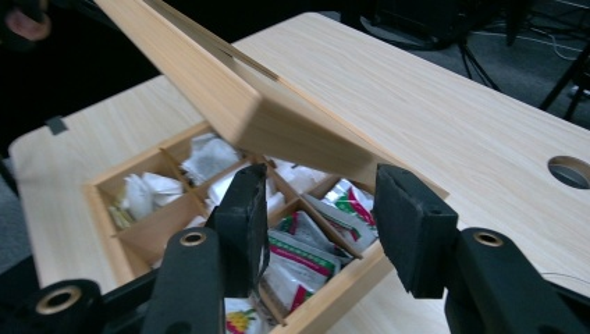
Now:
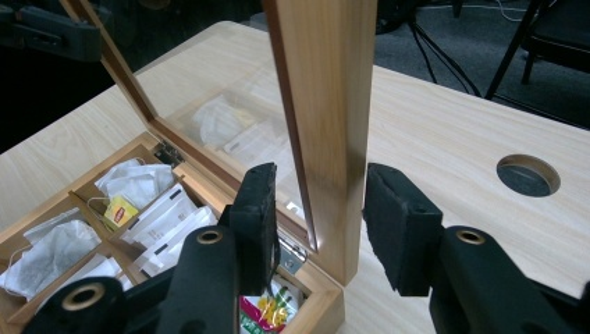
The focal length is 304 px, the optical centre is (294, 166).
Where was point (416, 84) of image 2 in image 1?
[484, 90]
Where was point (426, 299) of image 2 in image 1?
hidden
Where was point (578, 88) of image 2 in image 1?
out of view
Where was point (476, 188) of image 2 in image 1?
[529, 175]
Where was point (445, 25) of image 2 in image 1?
[495, 52]
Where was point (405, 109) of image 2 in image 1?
[473, 108]
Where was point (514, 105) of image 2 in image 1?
hidden
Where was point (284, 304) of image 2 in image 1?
hidden
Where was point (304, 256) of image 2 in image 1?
hidden
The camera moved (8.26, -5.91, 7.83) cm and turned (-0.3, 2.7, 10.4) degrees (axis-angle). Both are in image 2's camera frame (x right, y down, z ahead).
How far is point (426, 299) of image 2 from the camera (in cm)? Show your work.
In image 1: hidden, so can't triangulate
Depth ≈ 22.8 cm
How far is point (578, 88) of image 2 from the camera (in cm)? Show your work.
In image 1: out of view, so can't triangulate
Depth ≈ 114.3 cm
